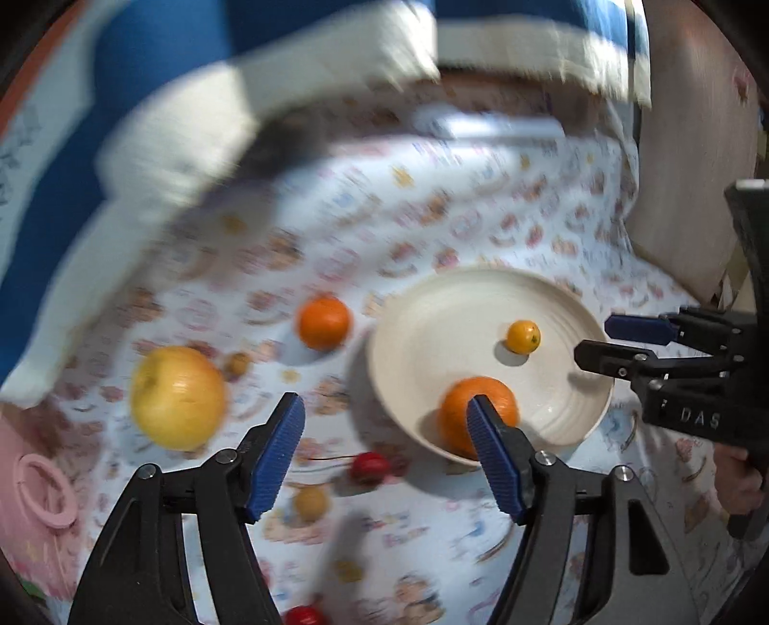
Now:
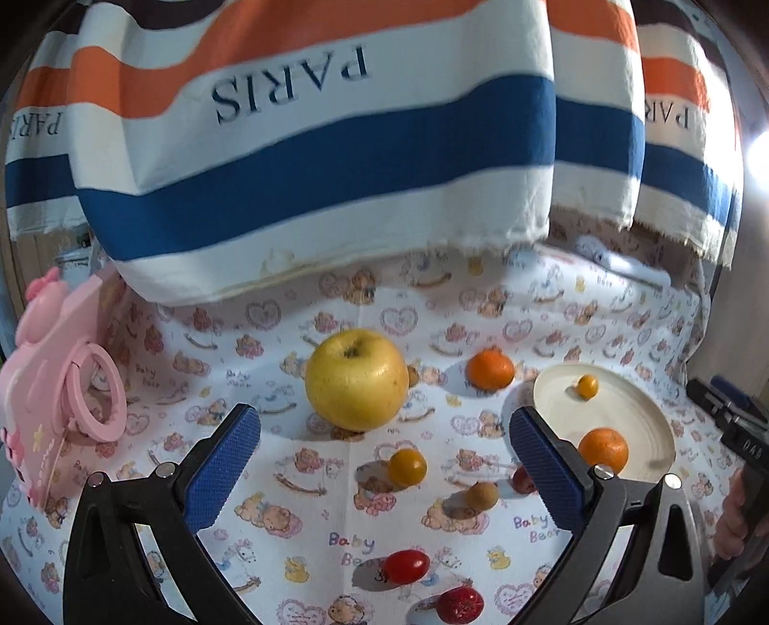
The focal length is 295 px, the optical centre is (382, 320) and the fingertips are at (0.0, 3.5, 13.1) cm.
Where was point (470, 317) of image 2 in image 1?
[264, 277]
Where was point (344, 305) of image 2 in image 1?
[144, 326]
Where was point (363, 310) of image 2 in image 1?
[162, 322]
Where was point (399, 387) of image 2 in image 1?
[197, 400]
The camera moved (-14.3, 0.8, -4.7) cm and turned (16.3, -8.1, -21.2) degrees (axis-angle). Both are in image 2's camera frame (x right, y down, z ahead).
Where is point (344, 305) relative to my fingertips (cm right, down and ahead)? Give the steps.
In image 1: (144, 326)
Lens distortion: too large to triangulate
Estimated depth ~ 27.4 cm
Right of the camera = (x - centre x) * depth / focal length = (344 - 382) * 27.4 / 295 = -3.5 cm
Down from the camera = (y - centre y) * depth / focal length = (305 - 320) * 27.4 / 295 = -1.4 cm
From the fingertips = (right, down, depth) - fingertips = (-3.5, -1.4, 27.4) - (0.0, 3.5, 13.1) = (-3.5, -4.9, 14.3) cm
Would the fingertips close on that exact spot? no
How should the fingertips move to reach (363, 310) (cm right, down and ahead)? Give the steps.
In image 1: (162, 322)
Lens distortion: too large to triangulate
Estimated depth ~ 27.8 cm
Right of the camera = (x - centre x) * depth / focal length = (363 - 382) * 27.8 / 295 = -1.8 cm
Down from the camera = (y - centre y) * depth / focal length = (310 - 320) * 27.8 / 295 = -0.9 cm
From the fingertips = (right, down, depth) - fingertips = (-1.8, -0.9, 27.8) - (0.0, 3.5, 13.1) = (-1.8, -4.4, 14.7) cm
Would the fingertips close on that exact spot? no
